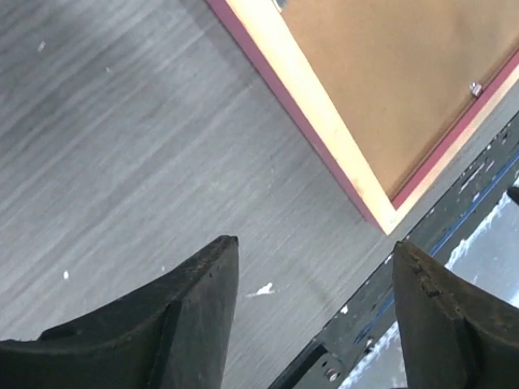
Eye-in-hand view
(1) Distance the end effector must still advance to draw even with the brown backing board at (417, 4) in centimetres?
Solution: 15.4
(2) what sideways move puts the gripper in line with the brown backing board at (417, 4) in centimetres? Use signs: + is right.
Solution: 5.5
